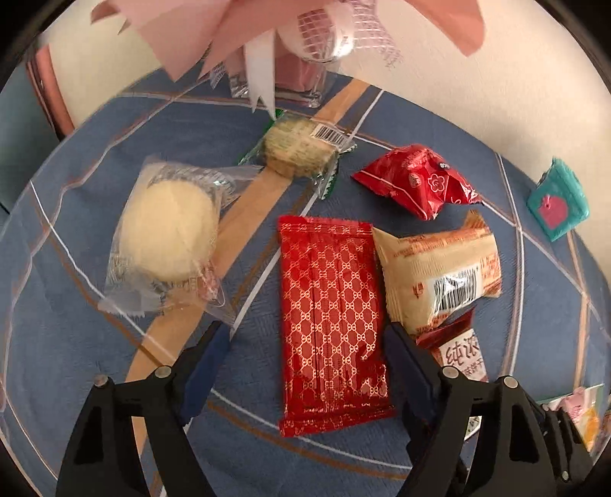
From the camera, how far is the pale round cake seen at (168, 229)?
approximately 9.5 centimeters

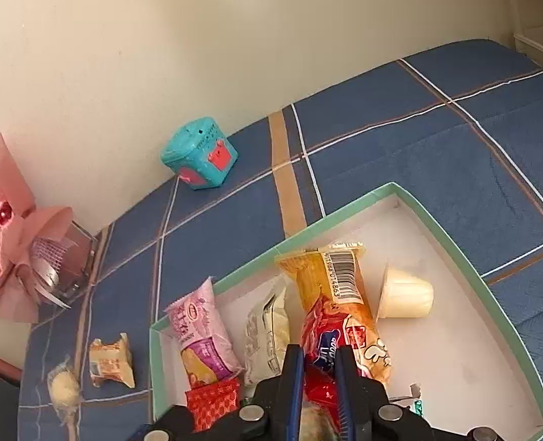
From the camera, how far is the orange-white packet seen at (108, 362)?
approximately 31.2 centimeters

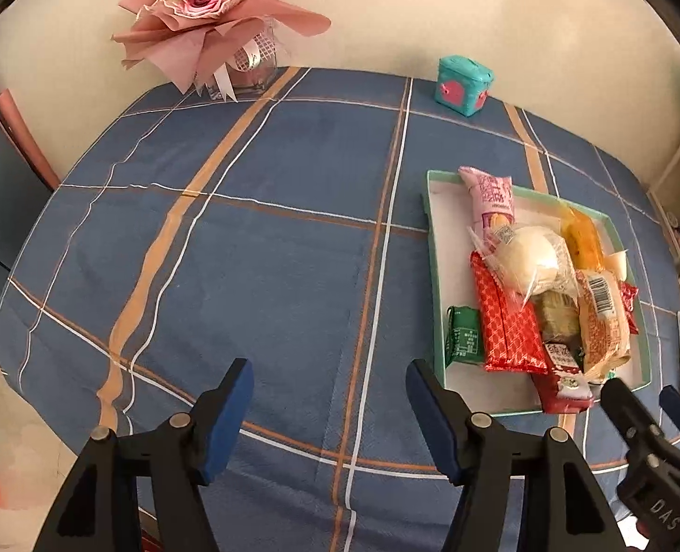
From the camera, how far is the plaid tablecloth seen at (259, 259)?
approximately 25.9 centimeters

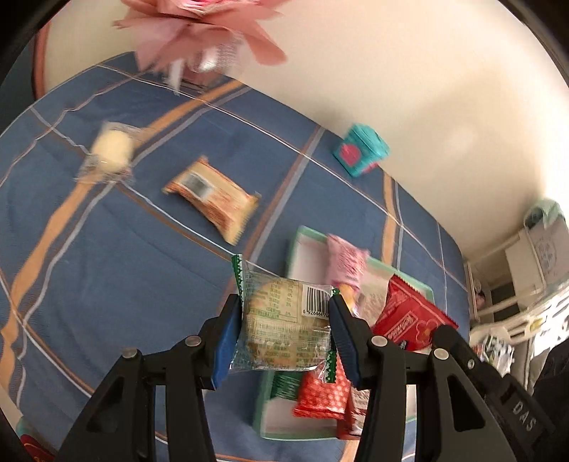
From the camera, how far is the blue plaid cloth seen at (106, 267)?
approximately 16.4 centimeters

